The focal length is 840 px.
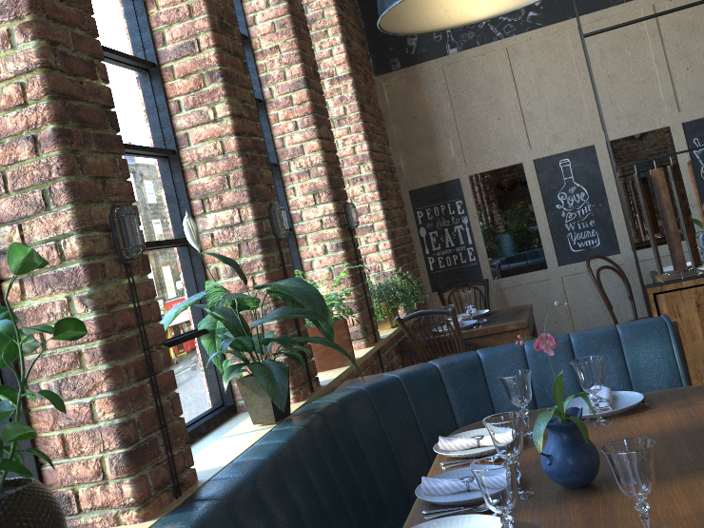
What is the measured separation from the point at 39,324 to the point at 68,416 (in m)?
0.23

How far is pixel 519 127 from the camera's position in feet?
19.7

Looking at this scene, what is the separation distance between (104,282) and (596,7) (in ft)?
15.8

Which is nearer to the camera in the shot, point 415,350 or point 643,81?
point 415,350

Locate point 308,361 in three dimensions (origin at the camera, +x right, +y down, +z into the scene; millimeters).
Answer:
(-174, 387, 3360)

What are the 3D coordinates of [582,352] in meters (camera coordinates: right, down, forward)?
(0.85, 0.33, 3.22)

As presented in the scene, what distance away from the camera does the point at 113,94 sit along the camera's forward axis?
2.82 m

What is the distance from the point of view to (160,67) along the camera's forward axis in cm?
314

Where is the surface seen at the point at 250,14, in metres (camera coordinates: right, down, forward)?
(-0.53, -1.30, 4.31)

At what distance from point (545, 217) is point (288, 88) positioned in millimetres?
2461

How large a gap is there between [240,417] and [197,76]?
1279mm

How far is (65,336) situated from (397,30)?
3.89 feet

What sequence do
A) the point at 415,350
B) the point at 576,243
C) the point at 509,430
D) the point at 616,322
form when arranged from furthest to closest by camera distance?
the point at 576,243 → the point at 616,322 → the point at 415,350 → the point at 509,430

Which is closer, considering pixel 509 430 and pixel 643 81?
pixel 509 430

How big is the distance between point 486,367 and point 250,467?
4.33 ft

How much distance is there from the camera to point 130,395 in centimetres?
198

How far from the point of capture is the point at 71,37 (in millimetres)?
2052

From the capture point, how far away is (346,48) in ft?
17.9

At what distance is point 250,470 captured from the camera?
2218 mm

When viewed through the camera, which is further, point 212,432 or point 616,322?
point 616,322

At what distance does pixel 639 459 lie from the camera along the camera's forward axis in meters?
1.60

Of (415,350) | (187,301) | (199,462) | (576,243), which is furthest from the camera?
(576,243)

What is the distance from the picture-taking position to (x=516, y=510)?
1.98 meters
